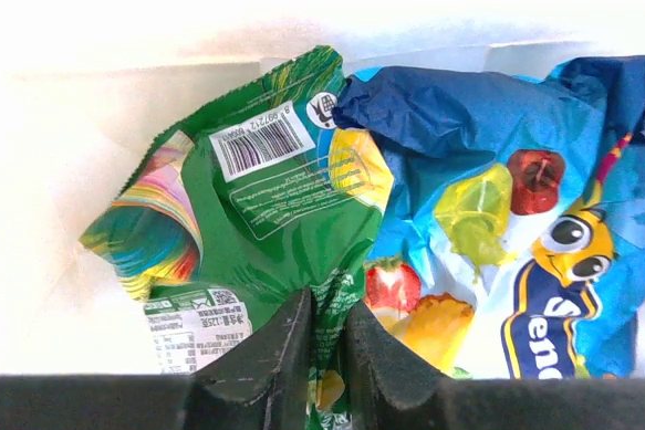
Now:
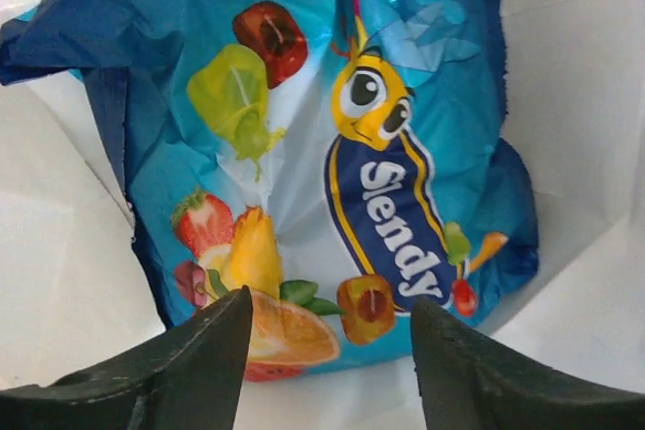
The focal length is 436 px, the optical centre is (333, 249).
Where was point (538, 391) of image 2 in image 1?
on the gripper
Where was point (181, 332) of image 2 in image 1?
on the gripper
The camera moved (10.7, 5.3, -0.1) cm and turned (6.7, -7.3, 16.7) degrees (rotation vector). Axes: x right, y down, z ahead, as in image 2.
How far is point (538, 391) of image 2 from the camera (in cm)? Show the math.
In image 1: it moves with the camera, so can't triangulate
Depth ≈ 6.9 cm
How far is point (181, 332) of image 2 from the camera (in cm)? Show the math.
In image 1: it moves with the camera, so can't triangulate
Depth ≈ 10.4 cm
